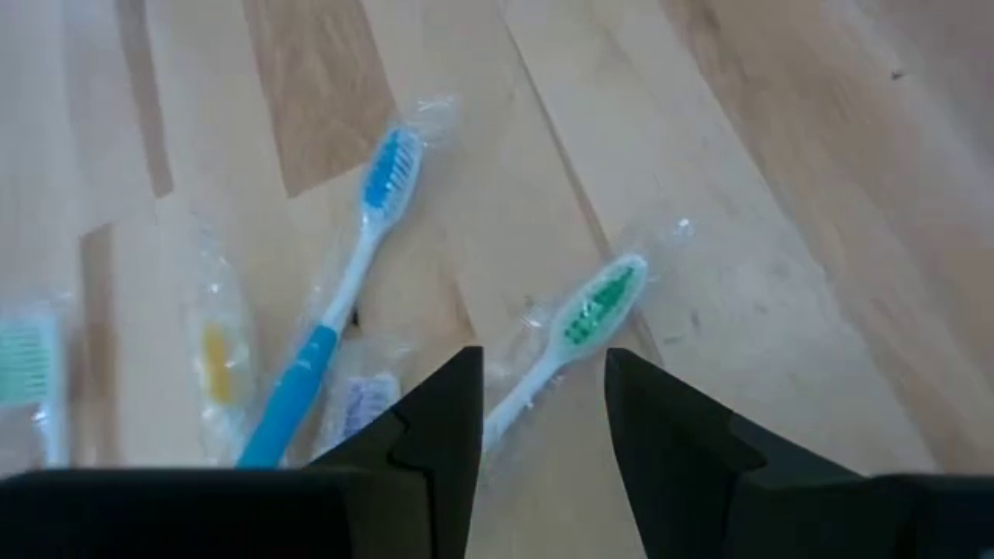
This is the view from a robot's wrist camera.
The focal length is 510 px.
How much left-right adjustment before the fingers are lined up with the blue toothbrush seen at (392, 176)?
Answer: Left by 4.2 centimeters.
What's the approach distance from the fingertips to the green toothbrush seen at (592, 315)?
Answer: 2.1 centimeters.
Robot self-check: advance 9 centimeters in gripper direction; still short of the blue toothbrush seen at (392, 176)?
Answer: Nope.
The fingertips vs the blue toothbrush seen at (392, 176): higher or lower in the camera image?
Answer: Lower.
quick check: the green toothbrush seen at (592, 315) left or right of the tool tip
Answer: Right.
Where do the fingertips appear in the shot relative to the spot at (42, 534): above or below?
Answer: Above.
